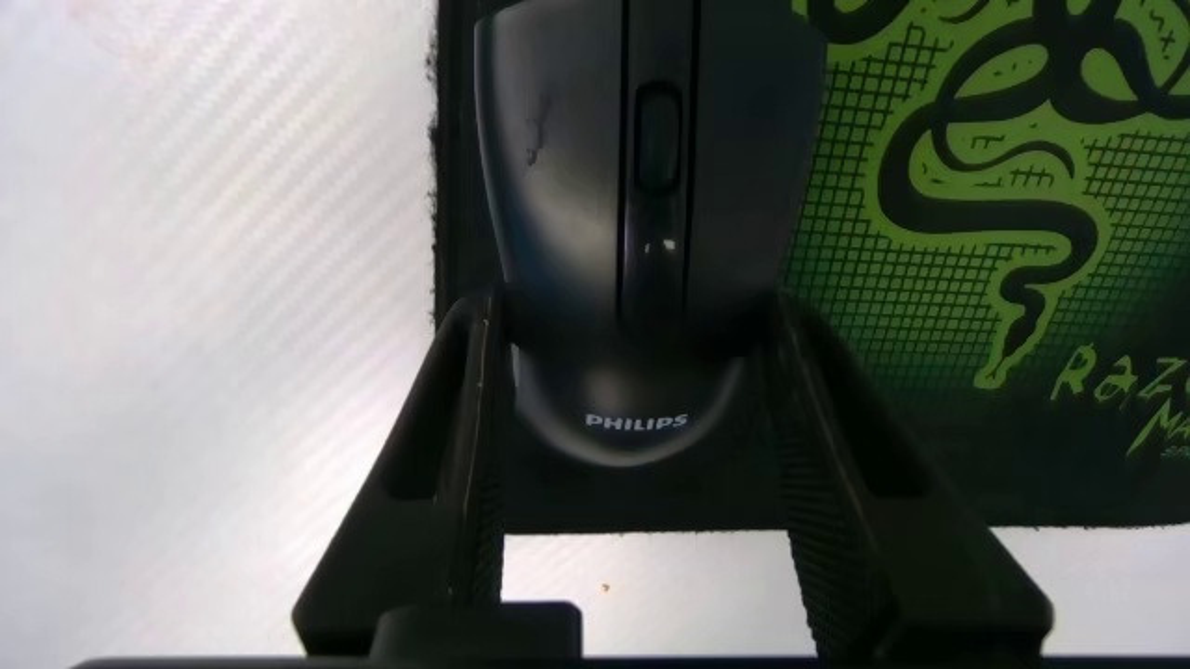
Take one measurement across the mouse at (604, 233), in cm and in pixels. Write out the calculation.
True span ≈ 5.4 cm
Opposite edges: (495, 233), (793, 233)
Apparent span = 793 - 495 = 298 px
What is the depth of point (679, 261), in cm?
10.5
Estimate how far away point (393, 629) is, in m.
0.060
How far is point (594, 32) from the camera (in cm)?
9.0
